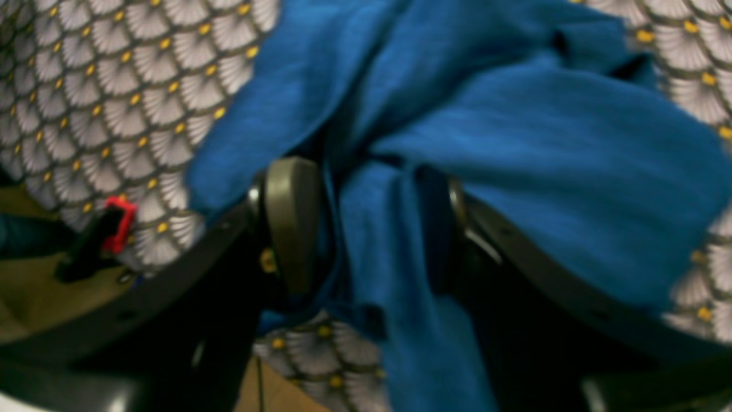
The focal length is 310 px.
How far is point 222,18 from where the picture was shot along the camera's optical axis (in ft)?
0.598

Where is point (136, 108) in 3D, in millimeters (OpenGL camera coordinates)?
(-144, 61, -195)

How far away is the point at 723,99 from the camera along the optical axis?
0.475 feet

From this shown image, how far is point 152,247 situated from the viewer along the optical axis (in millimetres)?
196

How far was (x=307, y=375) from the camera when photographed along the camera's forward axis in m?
0.178

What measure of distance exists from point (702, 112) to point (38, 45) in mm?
388

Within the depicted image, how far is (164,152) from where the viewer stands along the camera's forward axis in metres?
0.191

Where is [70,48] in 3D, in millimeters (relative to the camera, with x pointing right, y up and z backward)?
(-192, 103, -200)

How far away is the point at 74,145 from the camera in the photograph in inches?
8.00

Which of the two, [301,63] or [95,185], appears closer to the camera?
[301,63]

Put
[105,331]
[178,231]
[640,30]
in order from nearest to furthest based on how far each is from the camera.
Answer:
1. [105,331]
2. [640,30]
3. [178,231]

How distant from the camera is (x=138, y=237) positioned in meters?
0.198

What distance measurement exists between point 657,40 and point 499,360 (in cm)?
17.5

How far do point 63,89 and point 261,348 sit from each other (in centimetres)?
21.2

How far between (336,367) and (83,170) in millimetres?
205

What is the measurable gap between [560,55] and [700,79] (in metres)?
0.078

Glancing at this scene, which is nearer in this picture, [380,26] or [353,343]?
[380,26]

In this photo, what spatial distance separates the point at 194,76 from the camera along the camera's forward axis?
18.6 cm

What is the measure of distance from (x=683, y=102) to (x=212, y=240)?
21.1 centimetres

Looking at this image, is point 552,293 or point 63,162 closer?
point 552,293

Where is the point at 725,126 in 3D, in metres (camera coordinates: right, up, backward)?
(0.170, 0.038, -0.145)

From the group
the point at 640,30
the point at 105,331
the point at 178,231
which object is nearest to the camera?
the point at 105,331

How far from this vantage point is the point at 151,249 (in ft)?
0.643
